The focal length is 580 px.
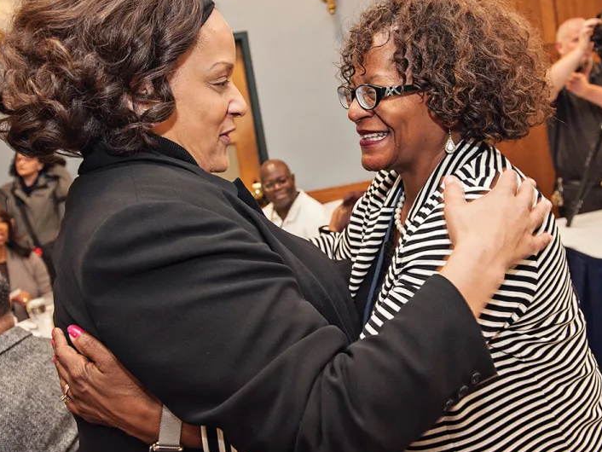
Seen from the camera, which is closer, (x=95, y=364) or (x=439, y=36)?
(x=95, y=364)

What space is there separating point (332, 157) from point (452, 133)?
16.9 ft

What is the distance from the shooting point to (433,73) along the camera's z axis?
3.88 feet

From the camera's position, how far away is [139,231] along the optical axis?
766 millimetres

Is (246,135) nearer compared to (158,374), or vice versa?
(158,374)

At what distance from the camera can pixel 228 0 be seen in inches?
234

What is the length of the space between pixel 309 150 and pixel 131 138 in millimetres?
5453

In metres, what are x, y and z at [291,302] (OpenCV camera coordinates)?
(-0.01, 0.11, 0.81)

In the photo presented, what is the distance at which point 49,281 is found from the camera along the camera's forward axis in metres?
3.96

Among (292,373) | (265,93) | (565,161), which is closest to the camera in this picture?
(292,373)

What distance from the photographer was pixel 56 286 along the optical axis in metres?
0.95

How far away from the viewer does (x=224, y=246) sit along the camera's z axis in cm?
79

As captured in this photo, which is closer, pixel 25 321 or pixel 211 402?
pixel 211 402

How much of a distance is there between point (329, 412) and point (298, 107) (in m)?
5.71

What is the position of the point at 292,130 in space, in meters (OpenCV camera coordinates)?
(-0.09, -1.03, 6.27)

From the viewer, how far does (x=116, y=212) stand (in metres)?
0.78

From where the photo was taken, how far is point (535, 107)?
1.24 metres

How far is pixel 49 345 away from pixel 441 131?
144 cm

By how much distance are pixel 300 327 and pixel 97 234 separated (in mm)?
299

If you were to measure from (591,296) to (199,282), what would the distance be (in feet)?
7.80

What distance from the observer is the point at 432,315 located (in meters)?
0.82

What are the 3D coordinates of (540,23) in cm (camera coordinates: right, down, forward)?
(216, -183, 525)

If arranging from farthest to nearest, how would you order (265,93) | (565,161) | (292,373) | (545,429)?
1. (265,93)
2. (565,161)
3. (545,429)
4. (292,373)
